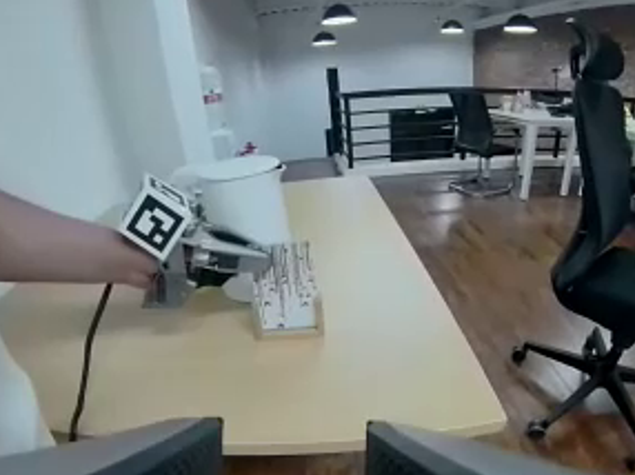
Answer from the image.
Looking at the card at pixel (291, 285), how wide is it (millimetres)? 86 millimetres.
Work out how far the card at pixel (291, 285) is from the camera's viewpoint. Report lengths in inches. 18.1 inches.
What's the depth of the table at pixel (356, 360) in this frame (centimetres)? 42.3 centimetres.
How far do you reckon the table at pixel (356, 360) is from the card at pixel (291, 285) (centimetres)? 13.3 centimetres.
